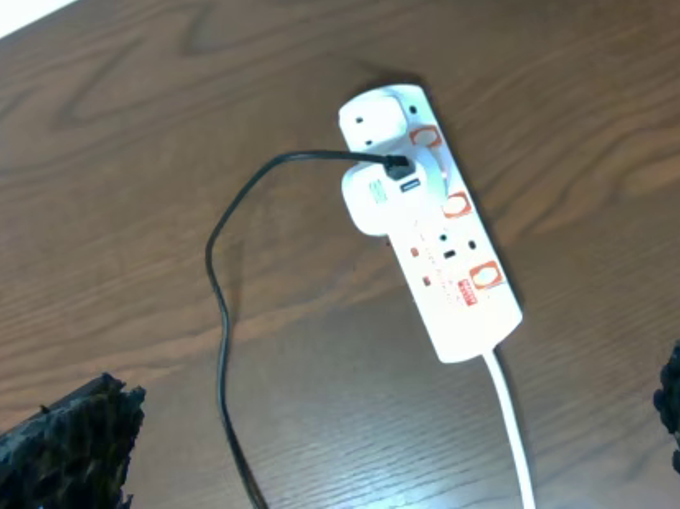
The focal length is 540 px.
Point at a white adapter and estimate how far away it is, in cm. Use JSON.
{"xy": [414, 207], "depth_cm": 36.0}
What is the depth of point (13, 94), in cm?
49.3
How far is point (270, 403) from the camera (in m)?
0.415
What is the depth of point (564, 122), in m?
0.405
